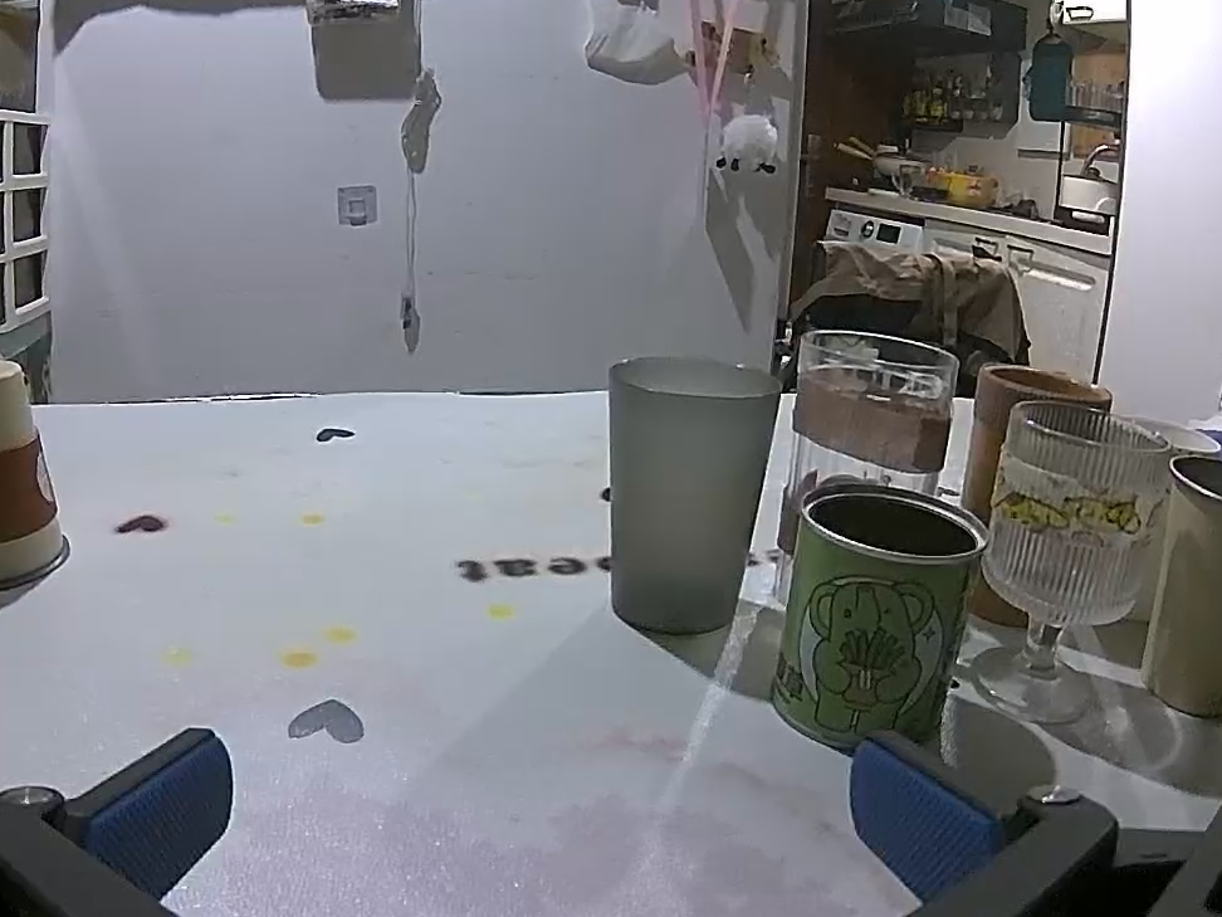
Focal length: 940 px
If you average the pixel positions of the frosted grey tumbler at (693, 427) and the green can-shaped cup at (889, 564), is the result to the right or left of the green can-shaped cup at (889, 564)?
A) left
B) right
A)
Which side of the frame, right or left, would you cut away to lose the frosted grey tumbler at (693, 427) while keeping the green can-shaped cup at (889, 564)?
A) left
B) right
A)
